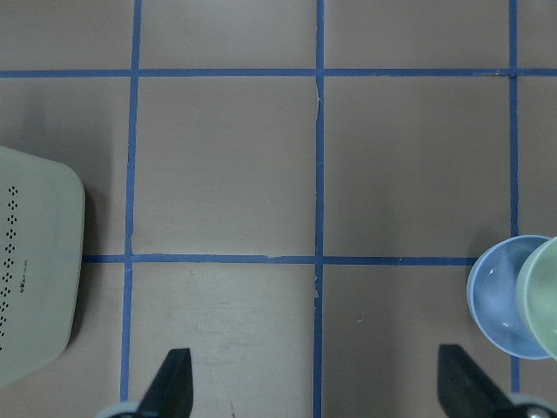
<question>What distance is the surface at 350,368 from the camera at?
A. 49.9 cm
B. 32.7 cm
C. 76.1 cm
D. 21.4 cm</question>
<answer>A</answer>
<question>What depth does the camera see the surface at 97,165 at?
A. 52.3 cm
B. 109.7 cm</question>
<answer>A</answer>
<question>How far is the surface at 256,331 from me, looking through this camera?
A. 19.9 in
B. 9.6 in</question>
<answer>A</answer>
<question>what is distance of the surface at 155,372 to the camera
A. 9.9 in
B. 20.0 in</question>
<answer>B</answer>
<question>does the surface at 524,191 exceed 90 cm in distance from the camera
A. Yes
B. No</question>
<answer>B</answer>
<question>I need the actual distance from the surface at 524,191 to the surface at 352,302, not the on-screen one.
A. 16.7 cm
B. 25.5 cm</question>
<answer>B</answer>
